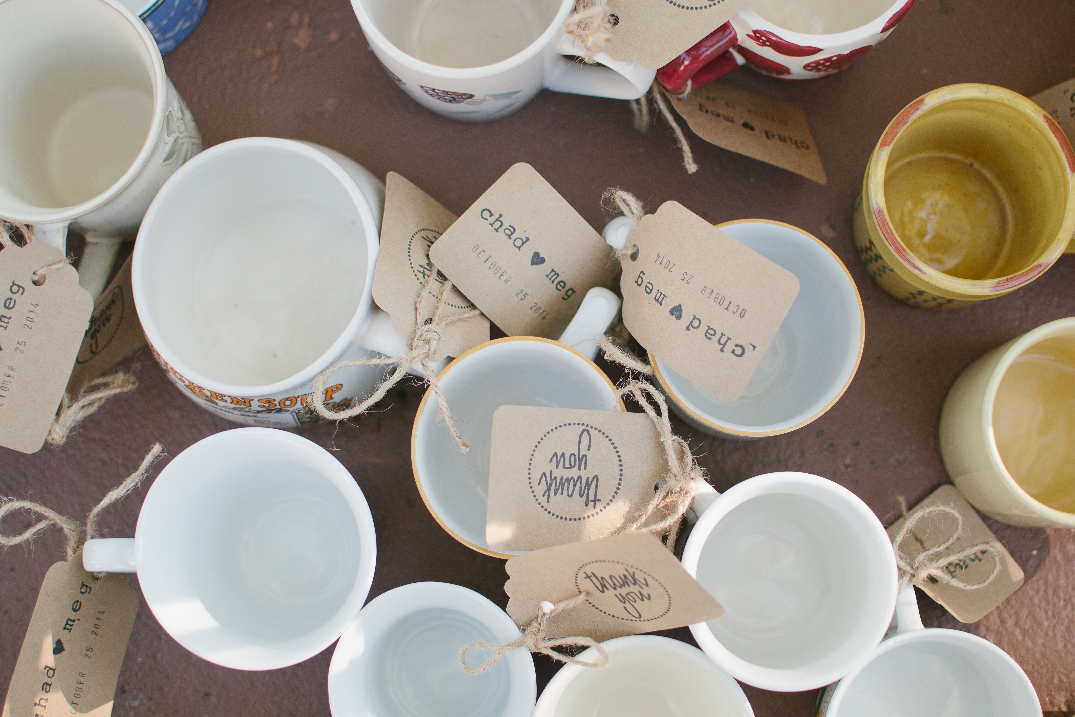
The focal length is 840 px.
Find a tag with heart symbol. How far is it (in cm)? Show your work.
Position in the image: (523, 256)
Opposite edges: (463, 213), (584, 294)
Size in the image = sqrt((584 - 463)^2 + (294 - 213)^2) = 146 px
Real size: about 5.9 cm
Distance = focal length * real size / size in the image = 840 * 5.9 / 146 = 33.9 cm
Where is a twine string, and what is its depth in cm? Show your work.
Position in the image: (540, 641)
Opposite edges: (459, 655), (600, 643)
Size in the image = sqrt((600 - 459)^2 + (655 - 643)^2) = 142 px
Real size: about 5.1 cm
Distance = focal length * real size / size in the image = 840 * 5.1 / 142 = 30.2 cm
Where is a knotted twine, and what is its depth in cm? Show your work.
Position in the image: (405, 363)
Opposite edges: (332, 419), (478, 309)
Size in the image = sqrt((478 - 332)^2 + (419 - 309)^2) = 183 px
Real size: about 7.1 cm
Distance = focal length * real size / size in the image = 840 * 7.1 / 183 = 32.6 cm
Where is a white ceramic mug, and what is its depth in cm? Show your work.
Position in the image: (265, 279)
Opposite edges: (258, 138), (273, 426)
Size in the image = sqrt((273 - 258)^2 + (426 - 138)^2) = 288 px
Real size: about 12.7 cm
Distance = focal length * real size / size in the image = 840 * 12.7 / 288 = 37.0 cm
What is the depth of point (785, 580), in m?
0.36
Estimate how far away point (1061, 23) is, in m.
0.40
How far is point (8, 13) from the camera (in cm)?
33.8
